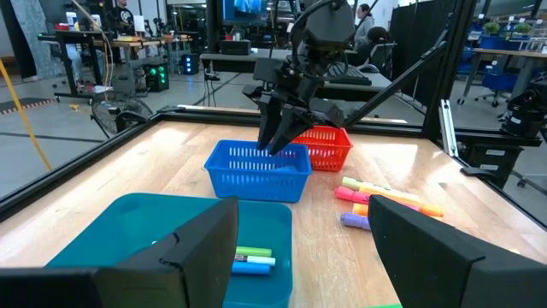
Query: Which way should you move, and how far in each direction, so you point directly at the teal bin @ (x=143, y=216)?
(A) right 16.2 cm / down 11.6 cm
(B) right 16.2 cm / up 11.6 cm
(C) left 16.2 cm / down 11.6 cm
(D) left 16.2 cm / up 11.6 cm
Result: C
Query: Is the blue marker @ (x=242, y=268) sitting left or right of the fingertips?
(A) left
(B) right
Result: A
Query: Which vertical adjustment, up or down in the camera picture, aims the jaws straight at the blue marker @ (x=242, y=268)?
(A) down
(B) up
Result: A
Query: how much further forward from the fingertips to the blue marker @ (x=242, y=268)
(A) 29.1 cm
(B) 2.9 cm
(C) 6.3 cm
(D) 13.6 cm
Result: D
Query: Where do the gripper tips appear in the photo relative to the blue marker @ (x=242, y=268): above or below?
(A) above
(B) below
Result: A
